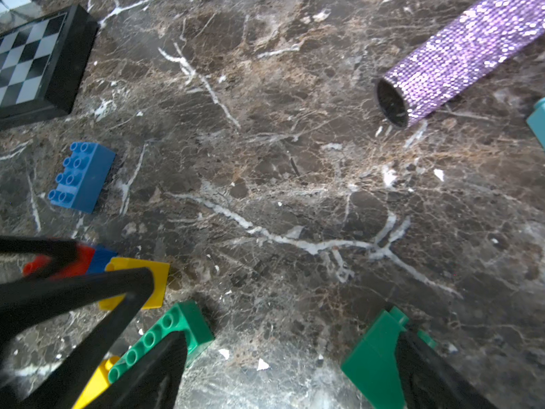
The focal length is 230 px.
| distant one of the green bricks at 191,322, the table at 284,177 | The table |
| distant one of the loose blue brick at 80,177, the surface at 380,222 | The loose blue brick at 80,177 |
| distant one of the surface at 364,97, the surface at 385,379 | The surface at 364,97 |
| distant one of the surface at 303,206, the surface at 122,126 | The surface at 122,126 |
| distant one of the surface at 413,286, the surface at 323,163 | The surface at 323,163 |
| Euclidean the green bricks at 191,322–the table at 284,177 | 11.7 centimetres |
